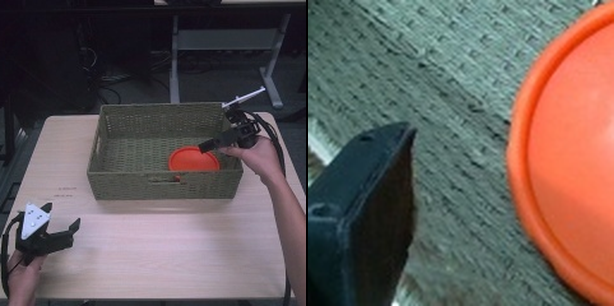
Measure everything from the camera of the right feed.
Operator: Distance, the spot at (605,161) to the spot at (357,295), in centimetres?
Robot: 17.4 cm
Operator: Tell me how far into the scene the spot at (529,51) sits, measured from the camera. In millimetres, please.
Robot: Approximately 281 mm.
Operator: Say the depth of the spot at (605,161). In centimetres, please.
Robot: Estimated at 22.8 cm.
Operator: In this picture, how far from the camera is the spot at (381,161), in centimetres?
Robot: Maybe 8.7 cm.
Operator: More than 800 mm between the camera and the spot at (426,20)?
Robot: No
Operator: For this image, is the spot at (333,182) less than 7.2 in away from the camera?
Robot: Yes
